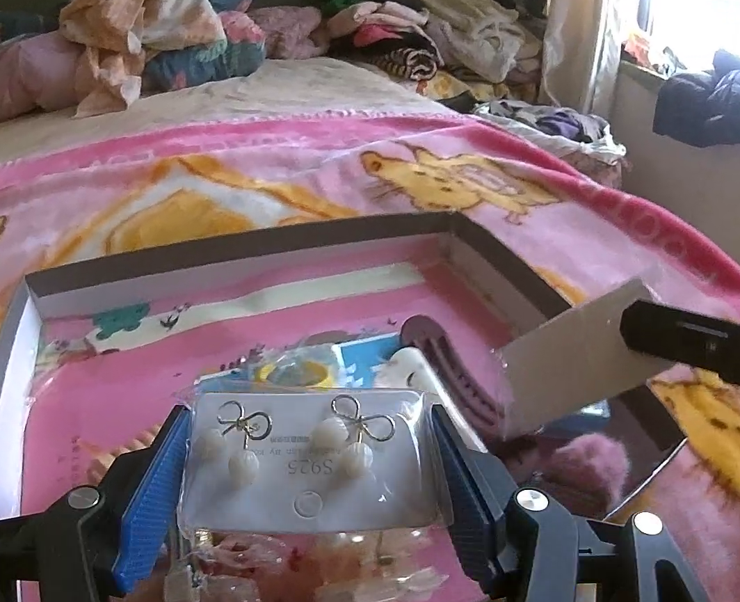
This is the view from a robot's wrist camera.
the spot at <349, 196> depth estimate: 40.7cm
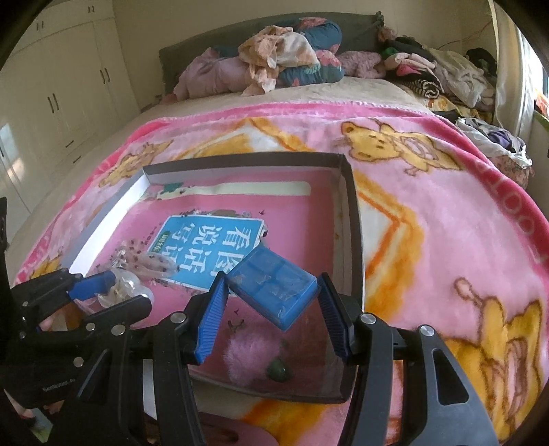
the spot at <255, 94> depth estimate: 81.4cm
